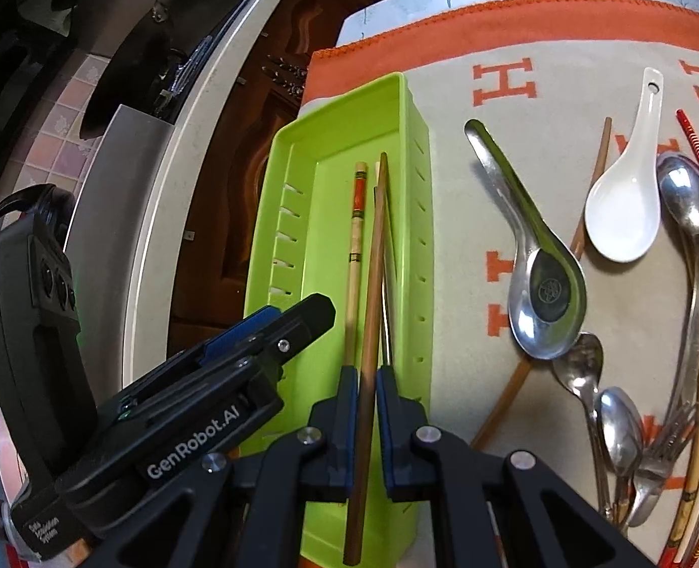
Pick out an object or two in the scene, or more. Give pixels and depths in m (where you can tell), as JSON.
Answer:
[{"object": "brown chopstick", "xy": [372, 269]}, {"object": "green tray", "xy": [413, 116], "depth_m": 0.165}]

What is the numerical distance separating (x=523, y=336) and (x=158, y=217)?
318 mm

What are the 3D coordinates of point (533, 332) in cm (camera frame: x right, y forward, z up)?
(8.1, 11.8, -2.1)

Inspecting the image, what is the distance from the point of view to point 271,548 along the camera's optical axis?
1.60 inches

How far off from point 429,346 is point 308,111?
0.832ft

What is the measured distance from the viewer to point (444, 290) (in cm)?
16.6

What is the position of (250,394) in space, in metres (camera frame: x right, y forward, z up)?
(-0.029, 0.083, -0.032)

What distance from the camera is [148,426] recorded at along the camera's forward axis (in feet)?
0.207

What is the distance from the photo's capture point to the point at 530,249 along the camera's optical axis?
0.446ft

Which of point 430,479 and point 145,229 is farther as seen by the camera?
point 145,229

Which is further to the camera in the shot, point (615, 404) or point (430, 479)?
point (615, 404)

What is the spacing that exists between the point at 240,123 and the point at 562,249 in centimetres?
40.2

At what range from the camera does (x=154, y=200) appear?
0.911 ft

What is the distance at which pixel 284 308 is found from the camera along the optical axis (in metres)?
0.218

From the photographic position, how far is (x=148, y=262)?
255 millimetres

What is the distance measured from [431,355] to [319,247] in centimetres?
11.7

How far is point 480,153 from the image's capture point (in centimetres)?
14.1
